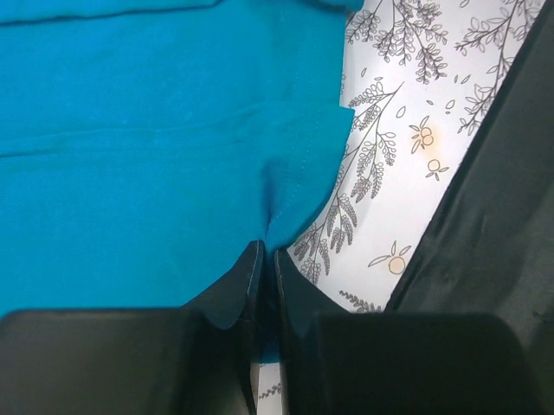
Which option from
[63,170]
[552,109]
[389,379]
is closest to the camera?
[389,379]

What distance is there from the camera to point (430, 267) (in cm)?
16.7

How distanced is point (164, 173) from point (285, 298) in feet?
0.37

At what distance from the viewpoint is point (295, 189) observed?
161mm

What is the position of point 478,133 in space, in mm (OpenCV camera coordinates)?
(102, -38, 165)

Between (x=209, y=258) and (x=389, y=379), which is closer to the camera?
(x=389, y=379)

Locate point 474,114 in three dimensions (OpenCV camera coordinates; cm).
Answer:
(9.9, -4.7, 16.3)

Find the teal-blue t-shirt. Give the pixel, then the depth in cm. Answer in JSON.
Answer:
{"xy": [130, 130], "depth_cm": 17.7}

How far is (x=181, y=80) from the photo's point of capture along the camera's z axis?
0.17 metres

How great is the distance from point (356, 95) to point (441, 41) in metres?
0.05

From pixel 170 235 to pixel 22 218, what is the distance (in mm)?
87

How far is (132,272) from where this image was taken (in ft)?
0.58

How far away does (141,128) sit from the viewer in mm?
177

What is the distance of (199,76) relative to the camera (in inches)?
6.85

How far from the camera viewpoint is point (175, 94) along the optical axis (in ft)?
0.57

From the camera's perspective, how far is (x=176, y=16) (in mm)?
176

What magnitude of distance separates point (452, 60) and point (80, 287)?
0.732 feet

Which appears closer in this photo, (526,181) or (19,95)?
(526,181)
